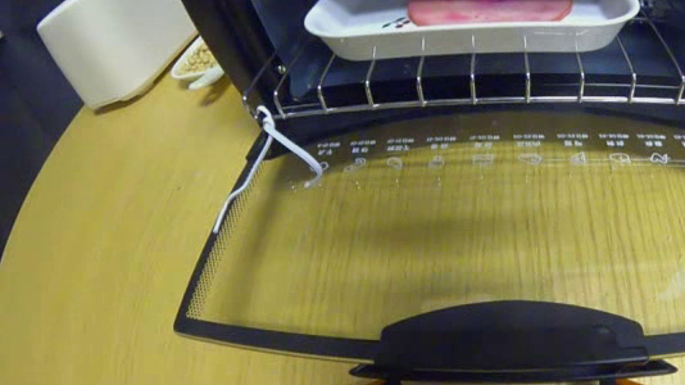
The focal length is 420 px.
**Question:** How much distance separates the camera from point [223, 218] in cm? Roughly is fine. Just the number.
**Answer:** 25

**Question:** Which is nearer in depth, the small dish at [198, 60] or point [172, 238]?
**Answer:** point [172, 238]

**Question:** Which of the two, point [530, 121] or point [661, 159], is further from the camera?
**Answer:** point [530, 121]

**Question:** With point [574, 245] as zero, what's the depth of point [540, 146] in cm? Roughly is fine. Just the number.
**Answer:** 4

